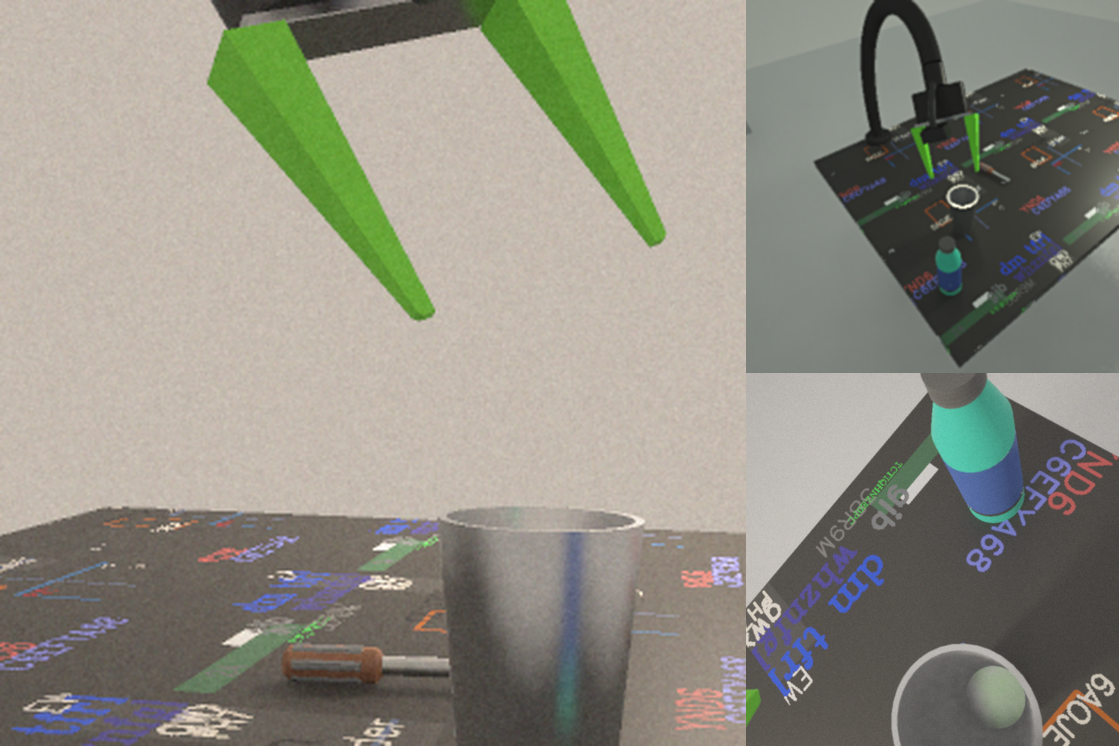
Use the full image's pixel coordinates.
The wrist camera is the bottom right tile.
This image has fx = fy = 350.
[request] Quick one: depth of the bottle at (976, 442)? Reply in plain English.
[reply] Approximately 0.191 metres.
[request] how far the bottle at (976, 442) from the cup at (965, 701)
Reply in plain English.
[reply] Around 0.183 metres, point to point.
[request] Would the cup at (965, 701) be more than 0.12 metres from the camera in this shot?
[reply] Yes
